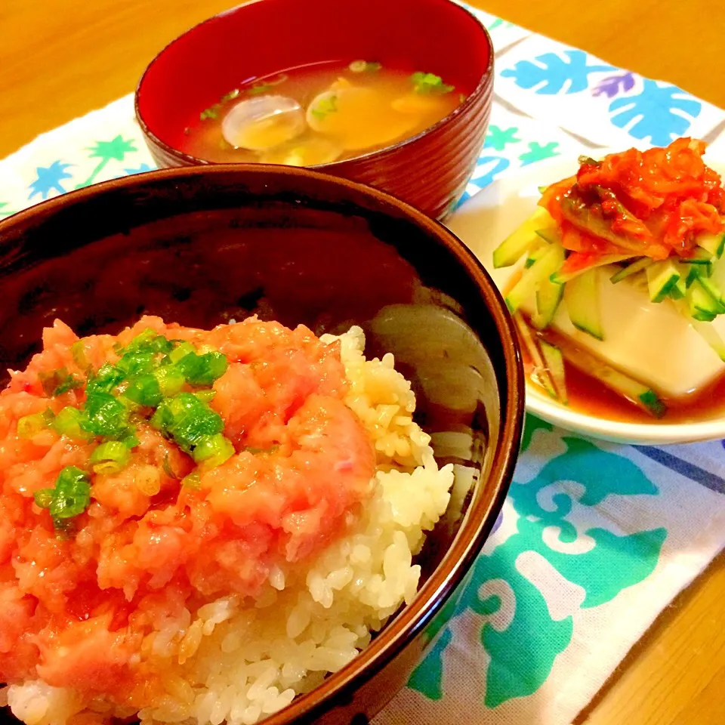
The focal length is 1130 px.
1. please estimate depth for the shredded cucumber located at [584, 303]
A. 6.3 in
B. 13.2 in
B
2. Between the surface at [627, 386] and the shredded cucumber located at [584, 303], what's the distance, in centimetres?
2.7 cm
